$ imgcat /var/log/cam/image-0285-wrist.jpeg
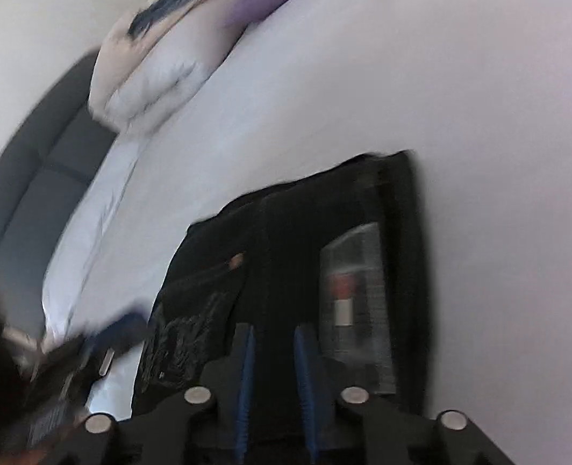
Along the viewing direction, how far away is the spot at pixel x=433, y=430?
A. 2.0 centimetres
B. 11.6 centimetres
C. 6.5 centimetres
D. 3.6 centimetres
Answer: C.
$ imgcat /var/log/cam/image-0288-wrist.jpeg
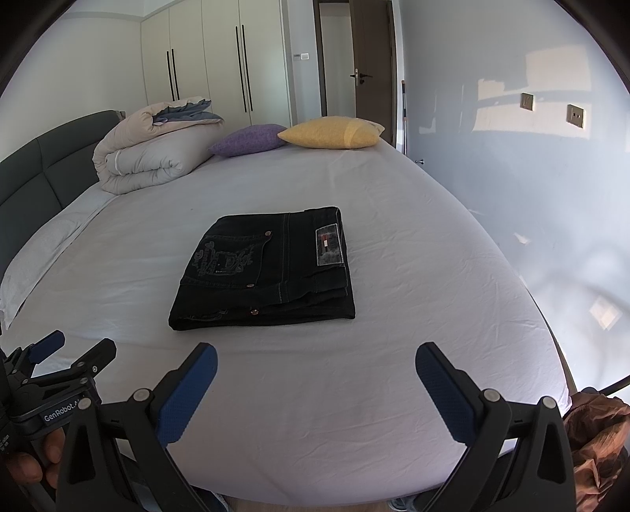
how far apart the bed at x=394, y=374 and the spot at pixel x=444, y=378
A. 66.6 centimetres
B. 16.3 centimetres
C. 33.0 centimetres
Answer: B.
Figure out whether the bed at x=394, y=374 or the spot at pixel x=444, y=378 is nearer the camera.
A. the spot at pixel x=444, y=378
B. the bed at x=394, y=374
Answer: A.
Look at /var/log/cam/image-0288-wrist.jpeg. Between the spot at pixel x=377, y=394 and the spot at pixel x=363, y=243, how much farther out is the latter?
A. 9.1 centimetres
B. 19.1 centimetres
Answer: B.
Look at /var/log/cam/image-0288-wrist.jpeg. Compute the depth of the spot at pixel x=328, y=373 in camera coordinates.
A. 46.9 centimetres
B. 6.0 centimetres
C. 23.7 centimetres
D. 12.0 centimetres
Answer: C.
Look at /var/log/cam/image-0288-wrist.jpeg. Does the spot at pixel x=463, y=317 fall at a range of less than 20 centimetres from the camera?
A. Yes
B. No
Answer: B.
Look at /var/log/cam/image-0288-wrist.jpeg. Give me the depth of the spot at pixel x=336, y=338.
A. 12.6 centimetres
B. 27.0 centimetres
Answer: B.
